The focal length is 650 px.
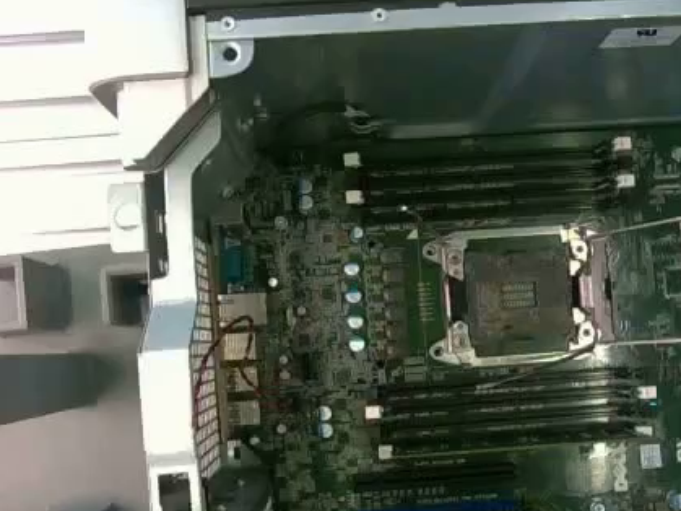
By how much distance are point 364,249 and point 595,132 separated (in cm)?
14.8

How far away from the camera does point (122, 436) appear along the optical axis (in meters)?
0.360

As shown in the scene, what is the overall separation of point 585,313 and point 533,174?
0.083 m

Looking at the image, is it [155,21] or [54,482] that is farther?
[54,482]

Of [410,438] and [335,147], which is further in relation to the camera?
[335,147]

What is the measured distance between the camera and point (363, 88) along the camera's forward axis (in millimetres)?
287

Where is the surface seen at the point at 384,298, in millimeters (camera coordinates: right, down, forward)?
(25, 24, 358)

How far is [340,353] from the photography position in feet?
1.165

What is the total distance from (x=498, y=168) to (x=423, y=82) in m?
0.101

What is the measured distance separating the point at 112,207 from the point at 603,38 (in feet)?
0.654

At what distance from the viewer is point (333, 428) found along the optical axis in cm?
34.8

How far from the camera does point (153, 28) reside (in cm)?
21.9

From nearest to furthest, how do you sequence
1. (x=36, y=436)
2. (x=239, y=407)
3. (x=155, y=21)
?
(x=155, y=21)
(x=239, y=407)
(x=36, y=436)

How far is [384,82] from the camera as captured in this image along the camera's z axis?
28.0cm

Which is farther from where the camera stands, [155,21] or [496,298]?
[496,298]

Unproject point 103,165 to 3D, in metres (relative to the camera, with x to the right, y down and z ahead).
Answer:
(-0.139, -0.052, 0.387)

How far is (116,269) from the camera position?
0.337 metres

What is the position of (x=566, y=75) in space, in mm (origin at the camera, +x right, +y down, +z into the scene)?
(102, -81, 296)

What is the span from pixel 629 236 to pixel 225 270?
0.228m

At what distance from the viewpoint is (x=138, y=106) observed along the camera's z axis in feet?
0.720

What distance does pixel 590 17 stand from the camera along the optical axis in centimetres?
22.2

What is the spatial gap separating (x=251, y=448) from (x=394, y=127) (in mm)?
190

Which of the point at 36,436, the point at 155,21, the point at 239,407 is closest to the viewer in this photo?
the point at 155,21
